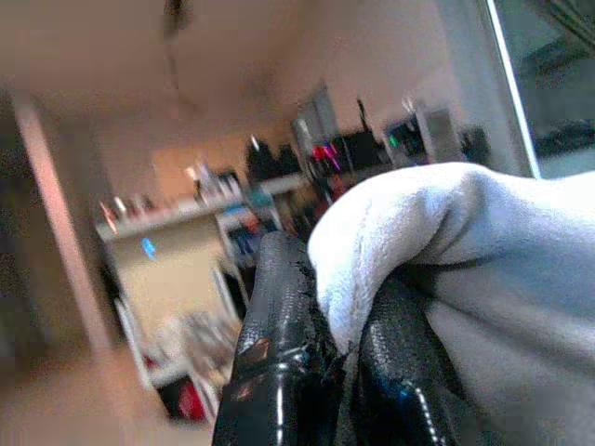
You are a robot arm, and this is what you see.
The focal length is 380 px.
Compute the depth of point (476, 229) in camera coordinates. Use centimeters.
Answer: 7.3 cm
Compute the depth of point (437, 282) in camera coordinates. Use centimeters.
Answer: 8.0 cm
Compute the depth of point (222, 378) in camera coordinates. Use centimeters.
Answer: 120.9 cm
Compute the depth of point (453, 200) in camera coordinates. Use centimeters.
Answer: 7.2 cm
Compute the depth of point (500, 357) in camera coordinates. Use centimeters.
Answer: 7.3 cm
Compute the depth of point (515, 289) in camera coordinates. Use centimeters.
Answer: 7.3 cm
